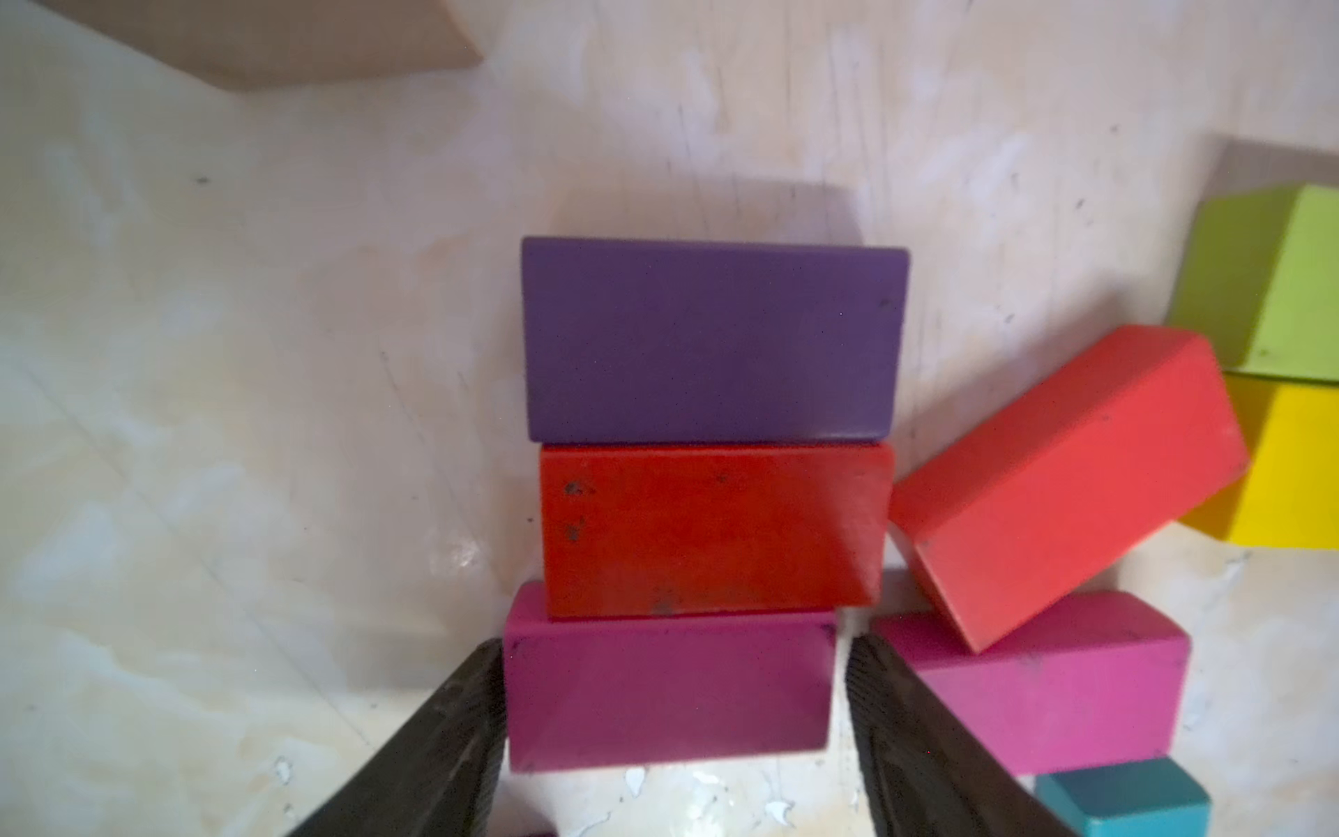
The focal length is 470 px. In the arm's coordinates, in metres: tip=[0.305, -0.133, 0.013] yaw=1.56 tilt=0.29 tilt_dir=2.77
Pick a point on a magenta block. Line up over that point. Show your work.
Magenta block: pixel (667, 689)
Where the gripper would land: (673, 666)
Error right in the picture ≈ -0.002 m
Error up in the picture ≈ 0.003 m
Picture right, in the arm's axes = (cos(yaw), sin(yaw)) = (cos(1.56), sin(1.56)) = (0.011, 1.000)
Picture up, in the arm's axes = (-sin(yaw), cos(yaw)) = (-1.000, 0.011)
Move = error right × picture right + error up × picture up = -0.002 × (0.011, 1.000) + 0.003 × (-1.000, 0.011) = (-0.003, -0.002) m
Target = tip + move = (0.305, -0.133) + (-0.003, -0.002) = (0.302, -0.135) m
Distance to move = √((-0.003)² + (-0.002)²) = 0.004 m
Lined up already (within 0.02 m)? 0.004 < 0.02, so yes
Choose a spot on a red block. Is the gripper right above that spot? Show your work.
Red block: pixel (713, 529)
Where the gripper would land: (673, 666)
Error right in the picture ≈ 0.006 m
Error up in the picture ≈ 0.032 m
Picture right, in the arm's axes = (cos(yaw), sin(yaw)) = (cos(1.56), sin(1.56)) = (0.011, 1.000)
Picture up, in the arm's axes = (-sin(yaw), cos(yaw)) = (-1.000, 0.011)
Move = error right × picture right + error up × picture up = 0.006 × (0.011, 1.000) + 0.032 × (-1.000, 0.011) = (-0.032, 0.006) m
Target = tip + move = (0.305, -0.133) + (-0.032, 0.006) = (0.273, -0.127) m
Distance to move = √((-0.032)² + 0.006²) = 0.033 m
Lined up (within 0.02 m)? 0.033 ≥ 0.02, so no
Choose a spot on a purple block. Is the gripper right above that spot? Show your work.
Purple block: pixel (713, 340)
Where the gripper would land: (673, 666)
Error right in the picture ≈ 0.005 m
Error up in the picture ≈ 0.062 m
Picture right, in the arm's axes = (cos(yaw), sin(yaw)) = (cos(1.56), sin(1.56)) = (0.011, 1.000)
Picture up, in the arm's axes = (-sin(yaw), cos(yaw)) = (-1.000, 0.011)
Move = error right × picture right + error up × picture up = 0.005 × (0.011, 1.000) + 0.062 × (-1.000, 0.011) = (-0.062, 0.006) m
Target = tip + move = (0.305, -0.133) + (-0.062, 0.006) = (0.243, -0.127) m
Distance to move = √((-0.062)² + 0.006²) = 0.062 m
Lined up (within 0.02 m)? 0.062 ≥ 0.02, so no
